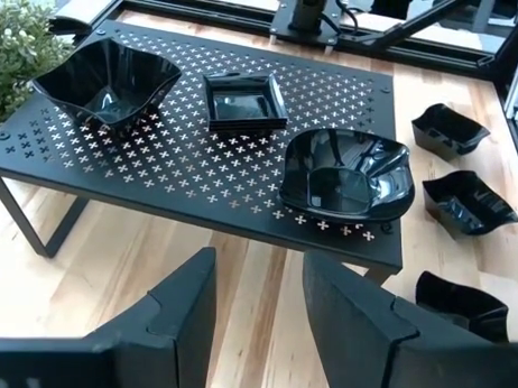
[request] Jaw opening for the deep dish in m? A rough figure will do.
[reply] 0.09 m
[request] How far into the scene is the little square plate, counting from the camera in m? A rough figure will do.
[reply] 0.31 m
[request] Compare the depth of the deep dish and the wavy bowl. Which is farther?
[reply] the wavy bowl
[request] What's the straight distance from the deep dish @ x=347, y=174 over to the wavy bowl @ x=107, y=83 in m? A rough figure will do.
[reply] 0.22 m
